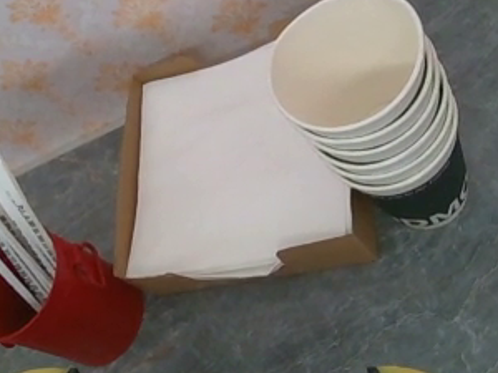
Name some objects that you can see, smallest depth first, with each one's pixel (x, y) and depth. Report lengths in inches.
white paper cup: [429, 87]; 13.3 in
white paper cup: [429, 103]; 13.6 in
white paper cup: [420, 169]; 15.1 in
cardboard box: [357, 247]; 18.4 in
white napkin stack: [226, 184]; 21.2 in

